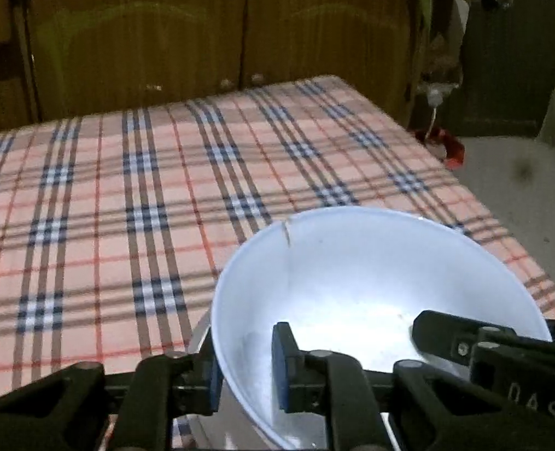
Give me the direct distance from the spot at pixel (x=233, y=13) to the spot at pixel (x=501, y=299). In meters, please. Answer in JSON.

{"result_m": 0.66}

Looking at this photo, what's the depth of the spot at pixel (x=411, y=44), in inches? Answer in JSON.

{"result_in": 31}

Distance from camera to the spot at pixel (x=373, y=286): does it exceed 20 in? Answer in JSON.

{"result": false}

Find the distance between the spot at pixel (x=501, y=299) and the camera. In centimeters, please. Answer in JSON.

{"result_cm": 16}

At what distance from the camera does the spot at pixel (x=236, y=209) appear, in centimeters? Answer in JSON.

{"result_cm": 42}

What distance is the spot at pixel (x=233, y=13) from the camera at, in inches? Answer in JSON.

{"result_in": 26}

